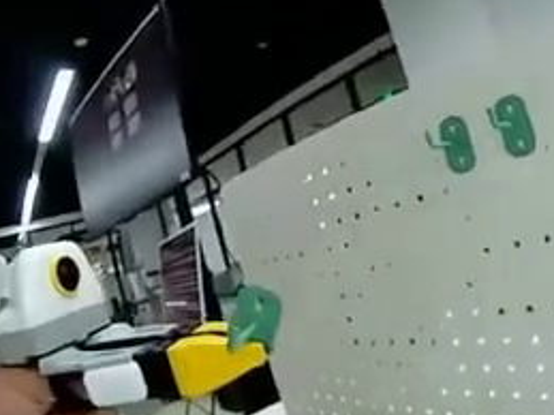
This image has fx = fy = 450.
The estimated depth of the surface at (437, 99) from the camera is 33.6 cm.
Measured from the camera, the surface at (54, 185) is 486.3 cm away.
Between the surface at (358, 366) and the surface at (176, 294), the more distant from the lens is the surface at (176, 294).
